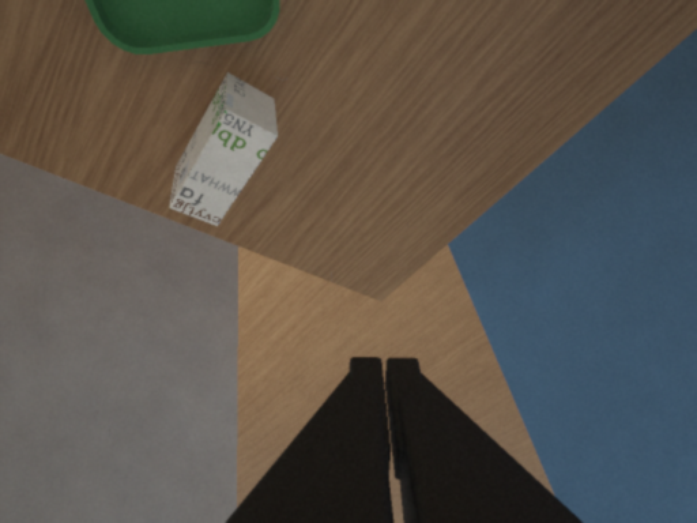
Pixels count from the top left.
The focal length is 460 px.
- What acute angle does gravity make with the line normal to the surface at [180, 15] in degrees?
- 0°.
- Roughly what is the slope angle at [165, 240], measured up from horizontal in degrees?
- 90°.
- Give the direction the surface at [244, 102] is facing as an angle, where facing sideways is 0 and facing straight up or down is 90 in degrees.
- 0°.
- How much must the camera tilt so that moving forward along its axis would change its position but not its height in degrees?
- 42°.
